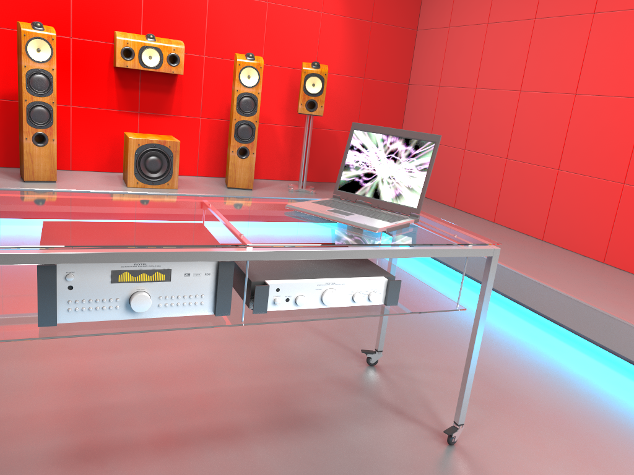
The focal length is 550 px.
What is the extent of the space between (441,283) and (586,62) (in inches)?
67.1

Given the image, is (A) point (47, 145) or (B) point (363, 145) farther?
(A) point (47, 145)

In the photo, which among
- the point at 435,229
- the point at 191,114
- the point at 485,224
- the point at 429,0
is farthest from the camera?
the point at 429,0

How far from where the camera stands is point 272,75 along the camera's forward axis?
4.78 metres

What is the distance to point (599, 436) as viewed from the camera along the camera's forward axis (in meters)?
1.95

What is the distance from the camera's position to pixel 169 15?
14.2ft

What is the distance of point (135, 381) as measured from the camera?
195cm

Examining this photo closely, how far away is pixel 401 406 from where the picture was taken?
6.55 ft

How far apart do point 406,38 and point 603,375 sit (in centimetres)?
374

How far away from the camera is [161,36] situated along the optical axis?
4.34 meters

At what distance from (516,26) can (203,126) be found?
2.59 m

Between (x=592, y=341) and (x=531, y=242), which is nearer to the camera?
(x=592, y=341)

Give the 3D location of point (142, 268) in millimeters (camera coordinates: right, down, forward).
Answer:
(-403, 72, 1269)

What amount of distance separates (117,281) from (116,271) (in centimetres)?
3

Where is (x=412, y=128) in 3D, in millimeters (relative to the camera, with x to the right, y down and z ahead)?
(921, -1046, 5284)

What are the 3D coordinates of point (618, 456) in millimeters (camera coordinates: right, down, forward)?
(1016, 737, 1848)

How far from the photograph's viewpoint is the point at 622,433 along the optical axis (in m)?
1.99

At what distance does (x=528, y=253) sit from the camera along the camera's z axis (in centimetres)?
344

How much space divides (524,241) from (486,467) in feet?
7.67

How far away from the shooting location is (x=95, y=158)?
4.39 meters

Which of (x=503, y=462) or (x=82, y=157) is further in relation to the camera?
(x=82, y=157)

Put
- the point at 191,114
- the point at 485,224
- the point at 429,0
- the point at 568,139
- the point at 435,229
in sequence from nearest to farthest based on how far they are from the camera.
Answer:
the point at 435,229 → the point at 568,139 → the point at 485,224 → the point at 191,114 → the point at 429,0

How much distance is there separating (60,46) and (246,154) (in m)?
1.57
